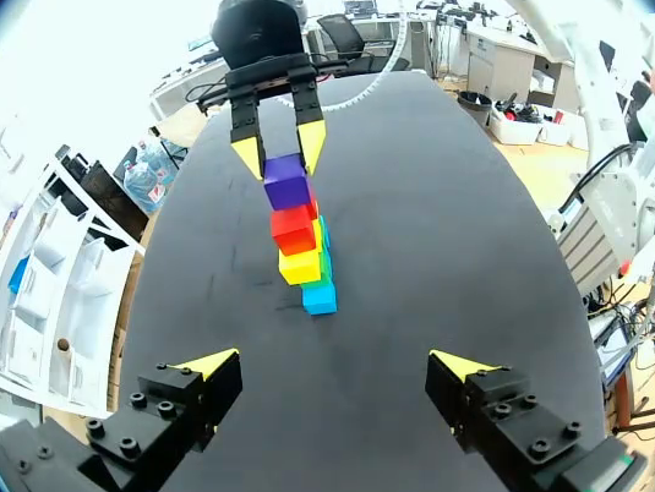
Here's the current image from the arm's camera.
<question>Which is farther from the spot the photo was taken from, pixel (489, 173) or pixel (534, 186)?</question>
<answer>pixel (534, 186)</answer>
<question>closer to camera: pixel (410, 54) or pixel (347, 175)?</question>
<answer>pixel (347, 175)</answer>
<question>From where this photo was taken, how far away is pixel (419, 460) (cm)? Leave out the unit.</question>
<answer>17.1</answer>
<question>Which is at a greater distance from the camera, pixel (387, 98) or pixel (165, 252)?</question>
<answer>pixel (387, 98)</answer>
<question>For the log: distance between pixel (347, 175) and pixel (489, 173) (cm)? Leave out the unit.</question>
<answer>23.7</answer>
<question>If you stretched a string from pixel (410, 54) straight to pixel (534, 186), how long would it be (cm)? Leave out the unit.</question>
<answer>210.5</answer>
